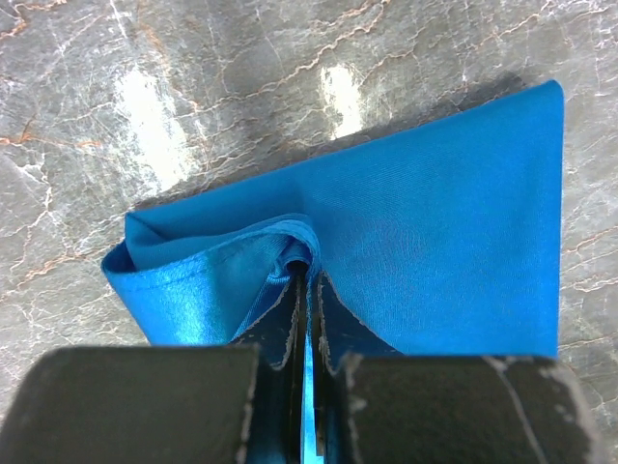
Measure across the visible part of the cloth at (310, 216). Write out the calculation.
Real span: about 16.6 cm
Endpoints: (127, 215), (559, 218)
Span in pixels = sqrt((559 - 127)^2 + (218 - 215)^2) = 432 px
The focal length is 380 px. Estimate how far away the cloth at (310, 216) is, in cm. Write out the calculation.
Depth = focal length * real span / span in pixels = 380 * 16.6 / 432 = 14.6 cm
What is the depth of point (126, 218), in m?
0.130
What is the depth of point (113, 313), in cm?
15.3
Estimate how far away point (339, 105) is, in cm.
12.7
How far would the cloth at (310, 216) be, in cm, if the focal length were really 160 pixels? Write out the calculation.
Depth = focal length * real span / span in pixels = 160 * 16.6 / 432 = 6.1 cm
